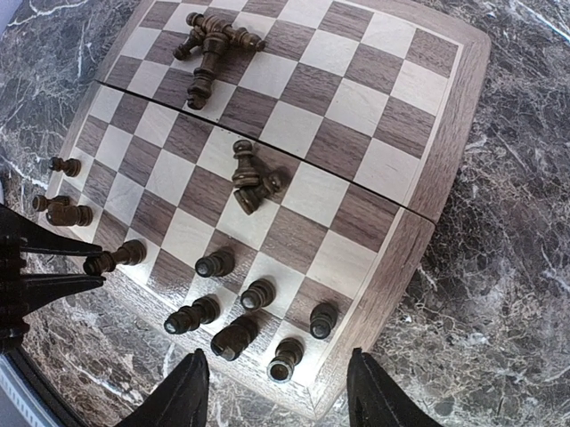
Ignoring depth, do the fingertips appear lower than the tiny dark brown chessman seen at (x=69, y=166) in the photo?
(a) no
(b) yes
b

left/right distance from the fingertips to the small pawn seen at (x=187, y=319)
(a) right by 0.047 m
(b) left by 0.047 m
b

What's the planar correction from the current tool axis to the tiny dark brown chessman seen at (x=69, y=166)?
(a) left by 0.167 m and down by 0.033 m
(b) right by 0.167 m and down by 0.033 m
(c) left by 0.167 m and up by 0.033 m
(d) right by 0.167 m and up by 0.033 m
c

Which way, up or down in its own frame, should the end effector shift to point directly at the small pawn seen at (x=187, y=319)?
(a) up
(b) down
b

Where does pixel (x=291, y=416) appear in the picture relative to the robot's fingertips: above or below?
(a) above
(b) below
b

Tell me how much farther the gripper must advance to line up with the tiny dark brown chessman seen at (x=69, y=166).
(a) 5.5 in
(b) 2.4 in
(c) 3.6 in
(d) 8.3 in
a

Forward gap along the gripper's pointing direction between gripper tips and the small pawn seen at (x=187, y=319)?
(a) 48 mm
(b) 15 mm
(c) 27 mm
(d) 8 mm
a

